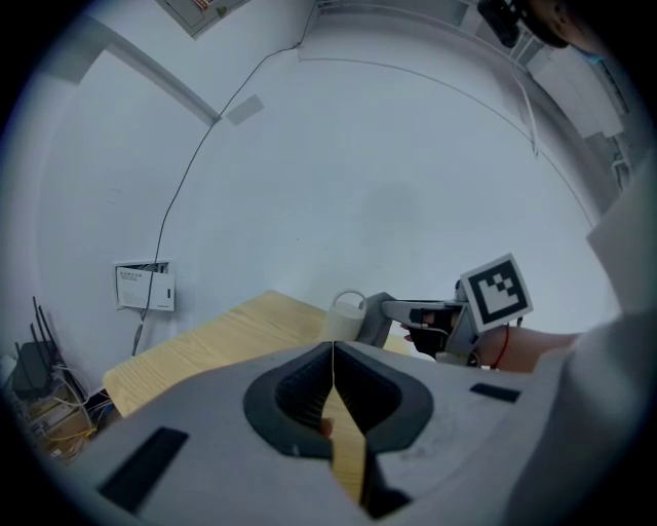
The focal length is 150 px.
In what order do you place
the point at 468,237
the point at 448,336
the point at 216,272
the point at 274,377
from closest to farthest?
the point at 274,377 < the point at 448,336 < the point at 468,237 < the point at 216,272

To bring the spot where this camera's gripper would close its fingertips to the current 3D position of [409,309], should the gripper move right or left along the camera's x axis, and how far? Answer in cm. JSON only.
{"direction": "right", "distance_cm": 10.0}

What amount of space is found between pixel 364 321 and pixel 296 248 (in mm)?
451

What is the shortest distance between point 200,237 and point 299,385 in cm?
93.0

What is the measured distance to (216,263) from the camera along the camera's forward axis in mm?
679

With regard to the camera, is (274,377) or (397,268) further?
(397,268)

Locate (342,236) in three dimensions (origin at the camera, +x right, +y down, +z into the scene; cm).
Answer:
(5.0, -10.1, 59.2)

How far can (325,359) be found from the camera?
0.314ft

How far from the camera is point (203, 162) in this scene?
0.62m

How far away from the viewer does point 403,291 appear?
0.58 metres

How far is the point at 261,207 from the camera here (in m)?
0.62

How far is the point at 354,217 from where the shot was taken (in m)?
0.58

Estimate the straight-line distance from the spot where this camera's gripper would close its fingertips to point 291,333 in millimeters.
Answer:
346

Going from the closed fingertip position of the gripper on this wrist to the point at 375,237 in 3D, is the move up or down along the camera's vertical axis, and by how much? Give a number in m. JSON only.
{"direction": "up", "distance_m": 0.150}

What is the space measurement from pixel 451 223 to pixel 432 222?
0.288ft

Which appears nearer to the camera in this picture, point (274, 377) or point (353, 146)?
point (274, 377)

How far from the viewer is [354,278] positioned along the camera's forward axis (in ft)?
1.97

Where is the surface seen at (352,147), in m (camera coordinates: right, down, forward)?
(0.097, -0.482, 0.555)

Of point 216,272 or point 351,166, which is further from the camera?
point 216,272

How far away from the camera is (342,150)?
1.842ft

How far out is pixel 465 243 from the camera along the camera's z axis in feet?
1.72

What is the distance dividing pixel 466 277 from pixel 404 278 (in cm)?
47.0

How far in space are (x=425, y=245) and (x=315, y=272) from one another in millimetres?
452

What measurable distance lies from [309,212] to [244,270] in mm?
395

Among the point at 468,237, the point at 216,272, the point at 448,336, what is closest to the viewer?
the point at 448,336

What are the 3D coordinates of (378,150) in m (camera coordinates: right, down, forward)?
(0.202, -0.465, 0.543)

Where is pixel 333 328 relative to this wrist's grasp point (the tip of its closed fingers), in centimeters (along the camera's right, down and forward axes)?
(-0.2, 4.5, 11.4)
